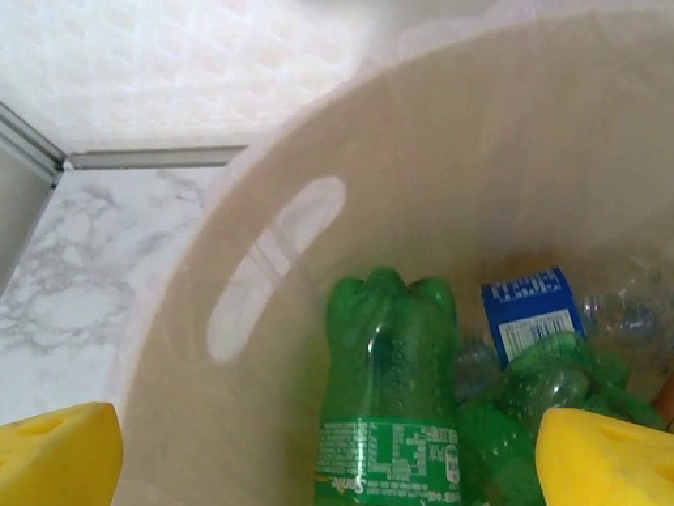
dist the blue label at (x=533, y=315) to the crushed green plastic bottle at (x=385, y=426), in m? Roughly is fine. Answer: Roughly 0.10 meters in a straight line.
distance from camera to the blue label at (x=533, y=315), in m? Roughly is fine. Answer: About 0.26 meters from the camera.
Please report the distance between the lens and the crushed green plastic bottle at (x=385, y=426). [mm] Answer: Maybe 204 millimeters.
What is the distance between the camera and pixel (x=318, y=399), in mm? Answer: Estimated at 254 millimeters.
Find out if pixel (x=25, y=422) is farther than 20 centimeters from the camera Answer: no
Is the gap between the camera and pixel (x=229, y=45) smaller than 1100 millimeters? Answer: yes
